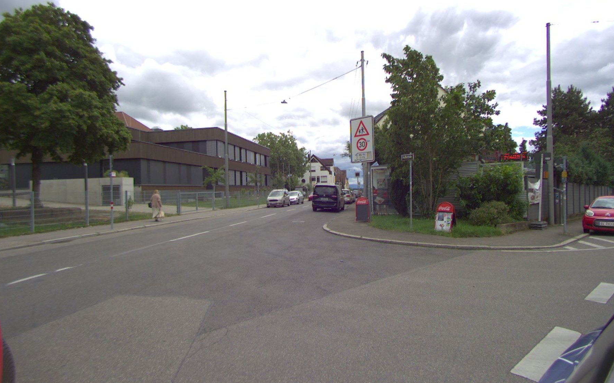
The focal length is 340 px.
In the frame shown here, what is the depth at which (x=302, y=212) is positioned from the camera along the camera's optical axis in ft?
70.9

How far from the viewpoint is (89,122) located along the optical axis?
1545 centimetres

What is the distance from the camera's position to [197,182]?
41.9m

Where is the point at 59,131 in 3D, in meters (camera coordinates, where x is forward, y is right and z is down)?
(15.09, -11.25, -2.64)

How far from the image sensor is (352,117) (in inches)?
627

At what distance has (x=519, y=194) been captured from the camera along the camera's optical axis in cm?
1504

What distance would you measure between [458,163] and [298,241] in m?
7.44

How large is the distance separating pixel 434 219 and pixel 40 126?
16763 mm

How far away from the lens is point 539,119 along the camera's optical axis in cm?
3940

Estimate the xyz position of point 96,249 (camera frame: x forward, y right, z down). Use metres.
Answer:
(8.55, -5.39, 1.43)

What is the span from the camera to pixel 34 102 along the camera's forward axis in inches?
563

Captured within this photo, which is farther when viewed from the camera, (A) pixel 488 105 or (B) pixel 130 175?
(B) pixel 130 175

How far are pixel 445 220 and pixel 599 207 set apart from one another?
6937 millimetres

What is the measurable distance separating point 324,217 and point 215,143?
32891mm

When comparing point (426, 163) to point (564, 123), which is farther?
point (564, 123)

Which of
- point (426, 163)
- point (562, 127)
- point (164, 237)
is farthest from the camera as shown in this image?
point (562, 127)

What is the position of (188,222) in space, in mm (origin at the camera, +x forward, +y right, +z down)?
(15944, -5600, 1436)

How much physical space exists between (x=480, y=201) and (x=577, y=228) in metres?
4.07

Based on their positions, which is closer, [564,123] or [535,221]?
[535,221]

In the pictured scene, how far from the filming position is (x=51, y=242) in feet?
34.3

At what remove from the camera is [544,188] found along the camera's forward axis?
1486 centimetres

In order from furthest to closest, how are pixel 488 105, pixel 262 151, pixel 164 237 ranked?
pixel 262 151, pixel 488 105, pixel 164 237

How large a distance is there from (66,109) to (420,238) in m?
15.3
